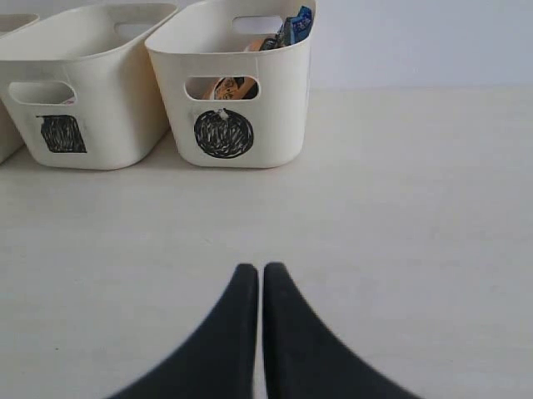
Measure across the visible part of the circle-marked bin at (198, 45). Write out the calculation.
True span ≈ 16.2 cm
Edges: (159, 83), (308, 83)
Span in the image = 308 - 159 = 149 px
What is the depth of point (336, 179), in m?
0.459
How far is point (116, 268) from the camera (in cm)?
37.2
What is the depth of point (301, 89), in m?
0.451
